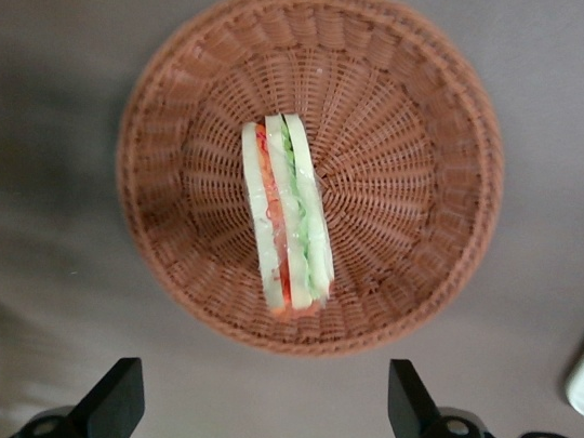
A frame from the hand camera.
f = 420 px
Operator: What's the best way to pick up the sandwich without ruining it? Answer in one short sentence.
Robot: Grip it gently across its two long sides so the soft bread isn't crushed.
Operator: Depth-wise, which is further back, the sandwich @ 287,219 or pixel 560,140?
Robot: For the sandwich @ 287,219 versus pixel 560,140, the deeper object is pixel 560,140.
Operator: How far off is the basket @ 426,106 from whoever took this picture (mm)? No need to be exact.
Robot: The basket @ 426,106 has a depth from the camera of 322 mm.
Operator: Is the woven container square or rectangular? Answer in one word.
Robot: Round
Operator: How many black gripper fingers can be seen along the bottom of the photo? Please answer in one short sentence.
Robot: Two black gripper fingers can be seen.
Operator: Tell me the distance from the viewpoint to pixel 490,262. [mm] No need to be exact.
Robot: Looking through the camera, pixel 490,262 is about 380 mm away.
